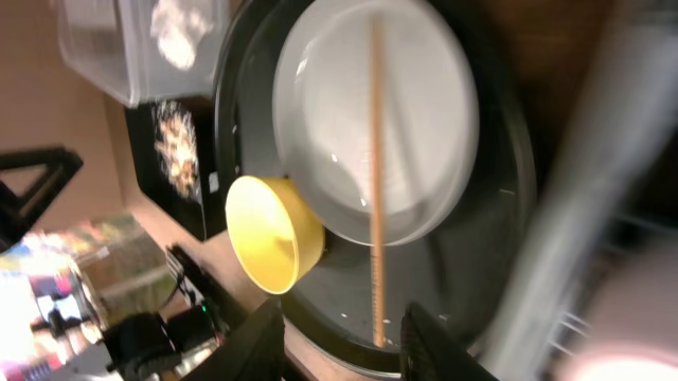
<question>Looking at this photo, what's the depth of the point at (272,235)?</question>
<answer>around 39.0 cm</answer>
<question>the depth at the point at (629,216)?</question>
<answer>around 15.5 cm</answer>
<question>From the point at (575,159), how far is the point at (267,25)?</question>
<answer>around 28.2 cm</answer>
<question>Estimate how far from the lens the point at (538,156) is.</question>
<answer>around 18.4 cm</answer>
